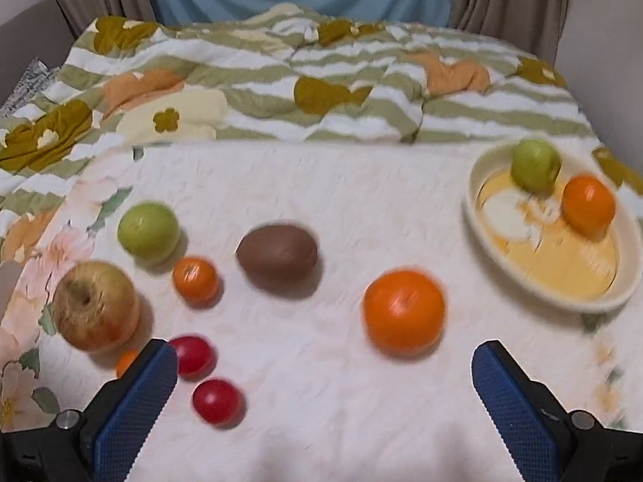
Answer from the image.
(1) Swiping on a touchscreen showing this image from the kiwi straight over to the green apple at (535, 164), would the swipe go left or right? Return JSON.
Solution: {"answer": "right"}
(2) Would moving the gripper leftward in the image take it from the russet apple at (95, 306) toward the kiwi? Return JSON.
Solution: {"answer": "no"}
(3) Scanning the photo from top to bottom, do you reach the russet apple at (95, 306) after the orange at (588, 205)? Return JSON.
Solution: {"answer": "yes"}
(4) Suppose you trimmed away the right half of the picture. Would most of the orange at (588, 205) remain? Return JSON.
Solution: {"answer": "no"}
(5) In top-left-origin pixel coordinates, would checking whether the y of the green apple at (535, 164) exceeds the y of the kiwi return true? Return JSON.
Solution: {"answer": "no"}
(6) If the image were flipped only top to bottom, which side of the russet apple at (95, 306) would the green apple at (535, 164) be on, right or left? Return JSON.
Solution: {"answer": "right"}
